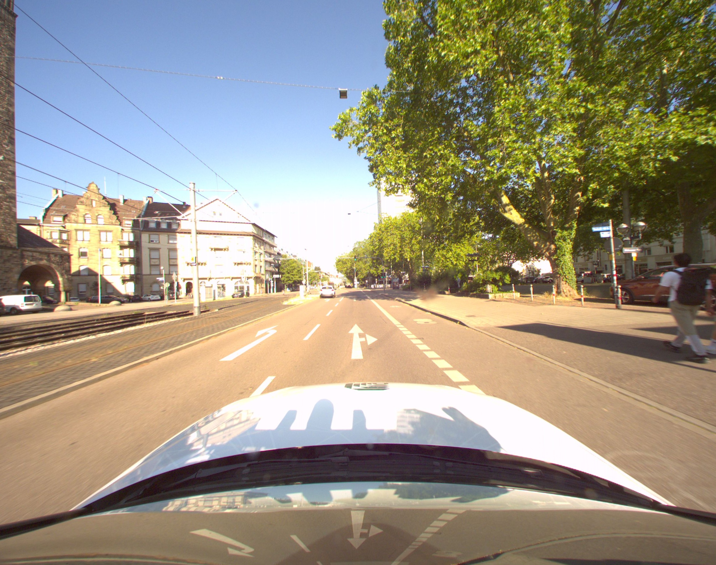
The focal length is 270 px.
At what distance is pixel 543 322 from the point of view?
8.95m

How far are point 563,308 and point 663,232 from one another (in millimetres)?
45253

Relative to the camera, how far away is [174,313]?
18631 millimetres

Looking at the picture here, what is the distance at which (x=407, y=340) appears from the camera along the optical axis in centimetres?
743

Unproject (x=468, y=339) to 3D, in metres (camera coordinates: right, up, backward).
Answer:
(2.93, -1.62, -7.48)

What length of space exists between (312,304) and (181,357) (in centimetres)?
1708

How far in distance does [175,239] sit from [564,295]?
7302cm

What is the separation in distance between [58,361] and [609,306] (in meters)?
18.1

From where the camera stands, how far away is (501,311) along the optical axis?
12.2 meters

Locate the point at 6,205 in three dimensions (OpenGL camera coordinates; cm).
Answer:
(-3780, 785, -2837)

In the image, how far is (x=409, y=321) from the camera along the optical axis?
37.6 ft

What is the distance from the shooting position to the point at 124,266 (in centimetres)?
5764

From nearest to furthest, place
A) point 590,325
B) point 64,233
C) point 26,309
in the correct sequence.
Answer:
point 590,325
point 26,309
point 64,233

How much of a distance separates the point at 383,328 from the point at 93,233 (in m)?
74.0

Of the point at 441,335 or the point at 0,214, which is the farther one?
the point at 0,214

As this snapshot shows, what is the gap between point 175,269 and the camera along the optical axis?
203 ft

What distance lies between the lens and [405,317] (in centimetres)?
1316

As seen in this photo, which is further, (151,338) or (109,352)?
(151,338)

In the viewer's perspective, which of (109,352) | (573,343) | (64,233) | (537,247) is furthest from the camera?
(64,233)

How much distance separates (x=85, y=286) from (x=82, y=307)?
30.3 meters

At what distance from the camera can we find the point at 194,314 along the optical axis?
675 inches

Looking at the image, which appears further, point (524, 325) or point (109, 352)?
point (524, 325)

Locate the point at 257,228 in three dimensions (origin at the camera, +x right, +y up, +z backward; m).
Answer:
(-28.98, 14.42, -73.88)
